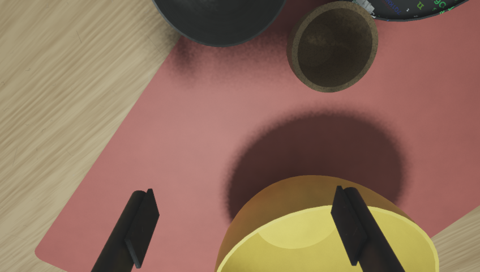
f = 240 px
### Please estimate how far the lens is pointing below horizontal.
66 degrees

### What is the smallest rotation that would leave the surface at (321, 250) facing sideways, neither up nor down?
43 degrees

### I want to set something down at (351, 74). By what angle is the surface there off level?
89 degrees

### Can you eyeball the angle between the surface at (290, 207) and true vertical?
2 degrees

